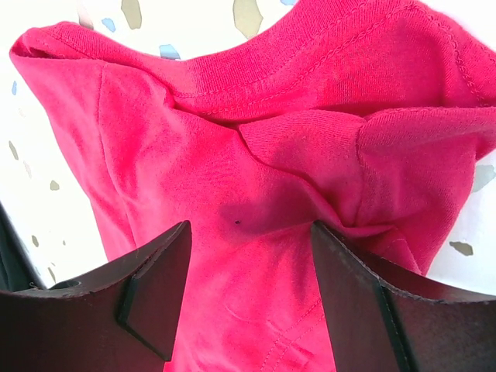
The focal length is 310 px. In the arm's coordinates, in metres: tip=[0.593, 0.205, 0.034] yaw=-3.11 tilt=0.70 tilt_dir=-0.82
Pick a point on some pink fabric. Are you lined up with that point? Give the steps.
Pink fabric: at (350, 118)
Where the gripper would land if it went straight down: (255, 224)
Gap right in the image ≈ 0.040 m
Gap up in the image ≈ 0.055 m
Image right, in the arm's axes = (cos(yaw), sin(yaw)) = (cos(-3.11), sin(-3.11)) = (-1.000, -0.032)
Image up, in the arm's axes = (-sin(yaw), cos(yaw)) = (0.032, -1.000)
Move = gap right × image right + gap up × image up = 0.040 × (-1.000, -0.032) + 0.055 × (0.032, -1.000) = (-0.038, -0.056) m
Target = tip + move = (0.593, 0.205) + (-0.038, -0.056) = (0.555, 0.149) m
Length of the move = √((-0.038)² + (-0.056)²) = 0.068 m
Lined up (within 0.02 m)? 0.068 ≥ 0.02, so no
